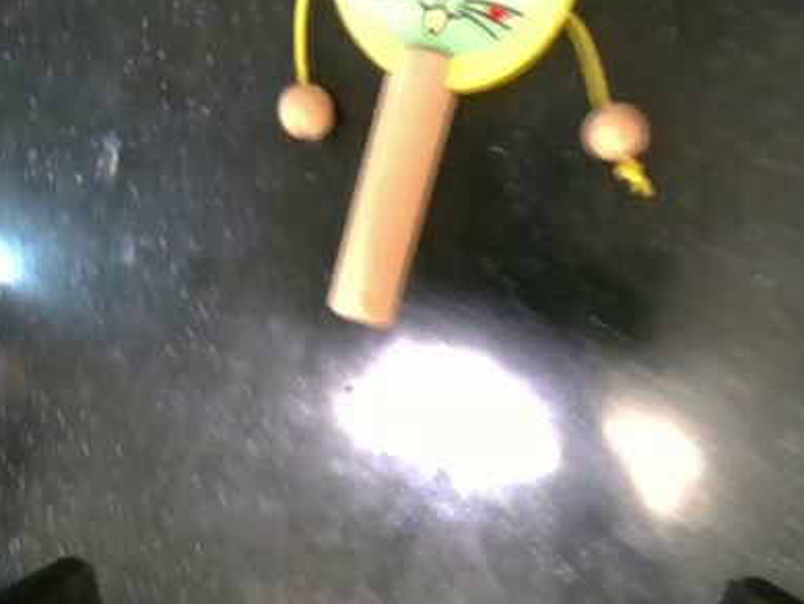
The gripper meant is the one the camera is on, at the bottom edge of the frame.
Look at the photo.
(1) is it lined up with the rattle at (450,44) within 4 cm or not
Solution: No
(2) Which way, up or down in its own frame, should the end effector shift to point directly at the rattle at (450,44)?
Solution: up
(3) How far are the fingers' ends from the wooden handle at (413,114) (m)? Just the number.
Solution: 0.089
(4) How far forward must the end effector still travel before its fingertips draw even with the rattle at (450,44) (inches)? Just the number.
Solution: 2.8
